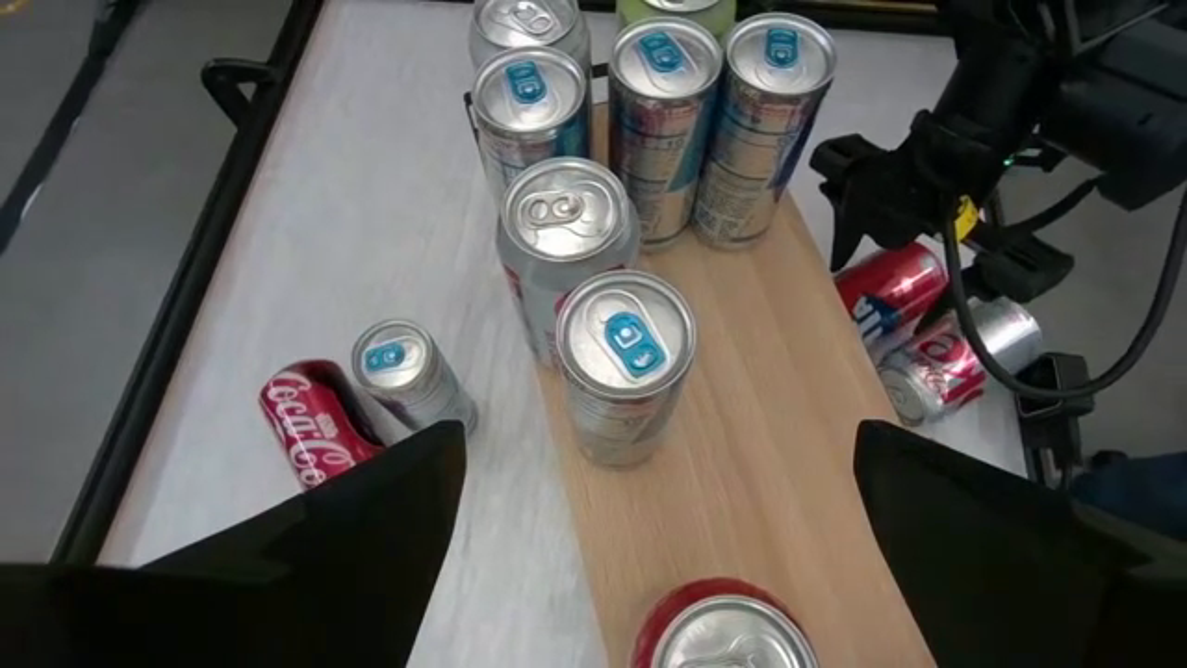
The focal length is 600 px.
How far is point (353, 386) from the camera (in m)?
0.506
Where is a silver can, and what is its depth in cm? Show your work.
Location: (401, 372)
Edge pixels: (389, 410), (443, 356)
Span in the image = sqrt((443 - 389)^2 + (410 - 356)^2) = 76 px
Actual span: about 4.8 cm
Distance from the camera = focal length * actual span / span in the image = 600 * 4.8 / 76 = 37.9 cm
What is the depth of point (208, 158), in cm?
163.9
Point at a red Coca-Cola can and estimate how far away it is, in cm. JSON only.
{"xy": [305, 409], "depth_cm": 43.3}
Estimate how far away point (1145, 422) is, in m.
1.335
